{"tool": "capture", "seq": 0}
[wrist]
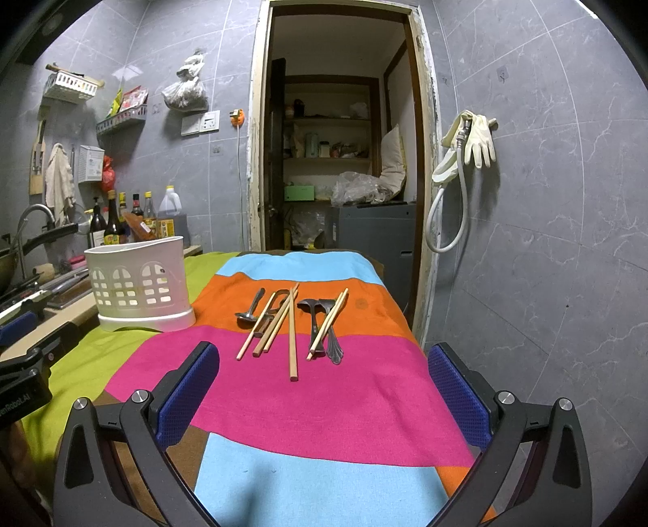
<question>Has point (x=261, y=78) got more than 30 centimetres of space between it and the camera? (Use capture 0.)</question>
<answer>Yes.</answer>
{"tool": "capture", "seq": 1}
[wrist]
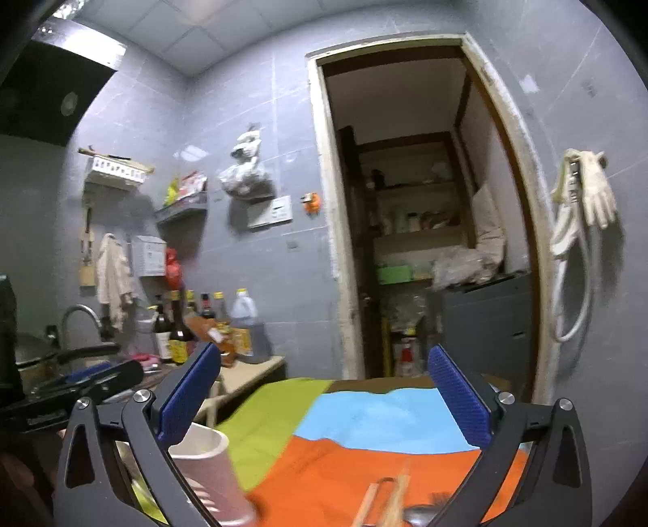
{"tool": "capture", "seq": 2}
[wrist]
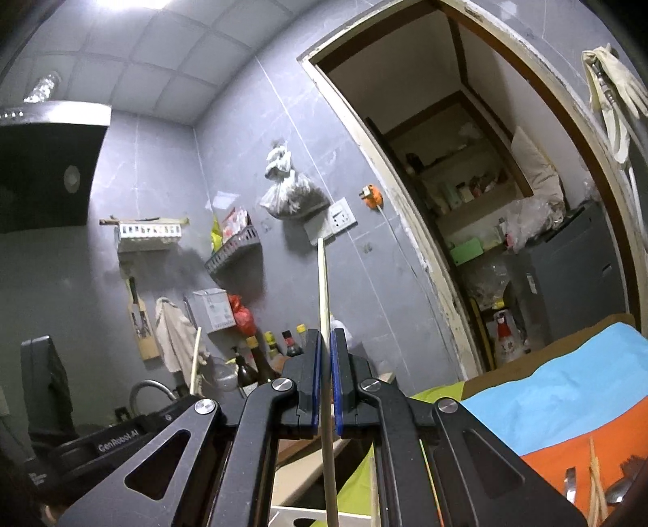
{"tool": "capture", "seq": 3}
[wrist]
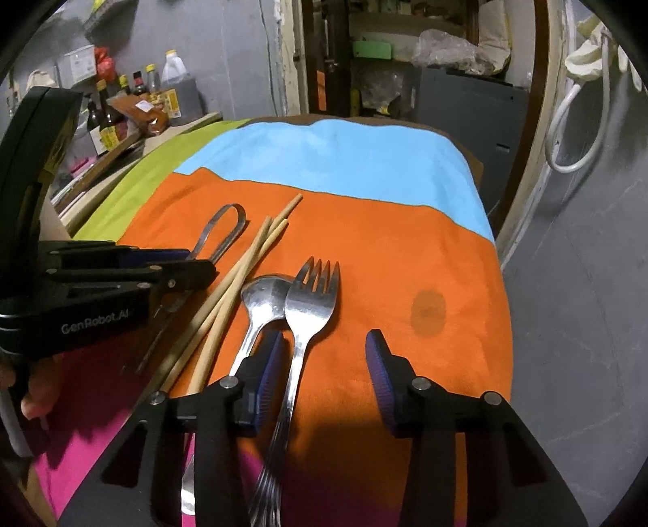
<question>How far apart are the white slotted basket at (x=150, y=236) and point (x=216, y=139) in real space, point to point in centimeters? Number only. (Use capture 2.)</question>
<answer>67.7</answer>
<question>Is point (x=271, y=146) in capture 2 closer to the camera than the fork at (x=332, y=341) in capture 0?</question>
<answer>No.</answer>
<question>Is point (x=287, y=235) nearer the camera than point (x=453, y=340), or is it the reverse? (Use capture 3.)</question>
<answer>point (x=453, y=340)</answer>
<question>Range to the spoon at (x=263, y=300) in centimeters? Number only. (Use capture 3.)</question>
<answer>13.1</answer>
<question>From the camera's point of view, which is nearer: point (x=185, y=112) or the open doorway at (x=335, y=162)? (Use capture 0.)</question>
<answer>point (x=185, y=112)</answer>
